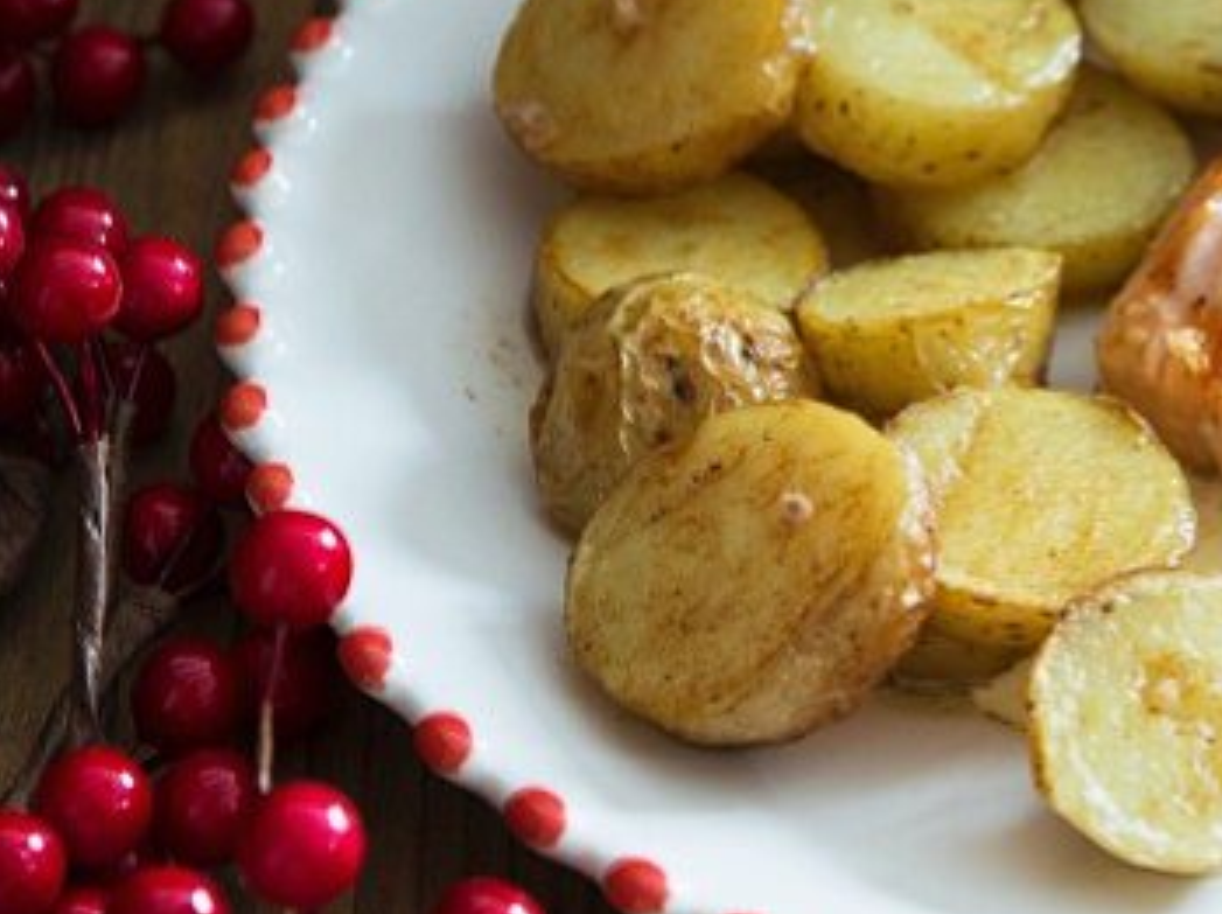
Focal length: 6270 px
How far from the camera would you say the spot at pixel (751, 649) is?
approximately 75 cm
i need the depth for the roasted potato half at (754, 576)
approximately 75 cm
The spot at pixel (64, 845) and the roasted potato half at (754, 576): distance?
approximately 9 cm
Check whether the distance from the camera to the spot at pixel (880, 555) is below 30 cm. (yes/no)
no
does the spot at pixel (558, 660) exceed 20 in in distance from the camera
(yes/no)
yes
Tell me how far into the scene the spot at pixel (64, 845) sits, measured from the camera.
approximately 75 cm
